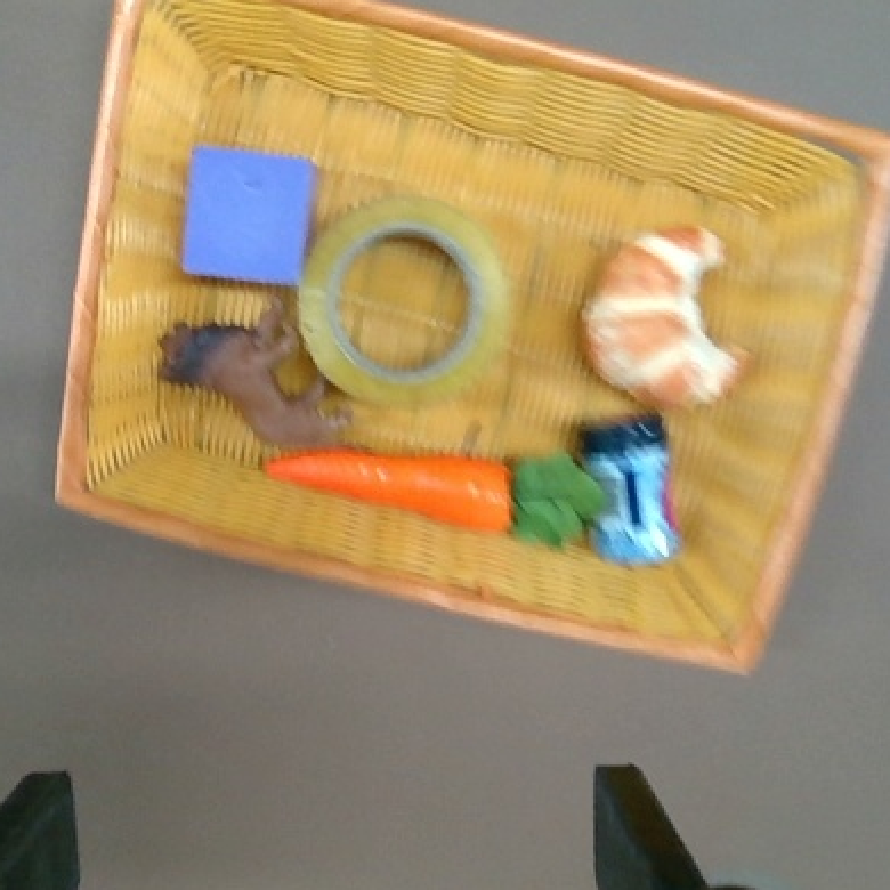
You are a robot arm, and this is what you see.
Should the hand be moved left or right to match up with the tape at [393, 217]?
right
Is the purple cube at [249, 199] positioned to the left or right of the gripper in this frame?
left
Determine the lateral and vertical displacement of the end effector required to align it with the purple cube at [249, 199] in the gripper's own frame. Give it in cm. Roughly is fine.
6 centimeters to the left, then 16 centimeters up
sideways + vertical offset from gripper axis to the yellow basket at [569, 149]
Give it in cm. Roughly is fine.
11 centimeters to the right, then 19 centimeters up
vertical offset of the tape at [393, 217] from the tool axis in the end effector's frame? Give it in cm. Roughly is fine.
15 centimeters up
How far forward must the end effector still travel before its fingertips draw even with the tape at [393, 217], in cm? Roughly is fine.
32 centimeters
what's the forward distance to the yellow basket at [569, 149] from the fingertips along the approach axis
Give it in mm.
336 millimeters
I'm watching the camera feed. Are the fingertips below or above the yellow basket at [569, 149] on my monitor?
below
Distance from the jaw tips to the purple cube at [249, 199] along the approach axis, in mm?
290 millimeters
